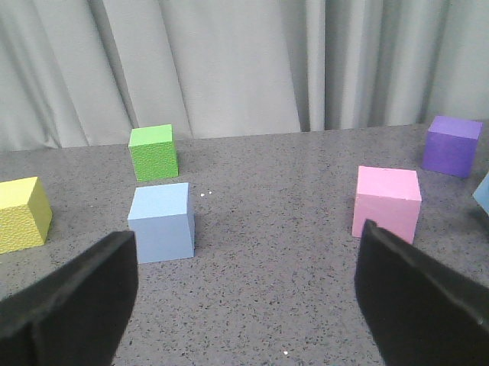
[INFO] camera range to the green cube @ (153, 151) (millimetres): 535
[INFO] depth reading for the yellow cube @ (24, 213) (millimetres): 420
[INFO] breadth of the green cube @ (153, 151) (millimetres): 63
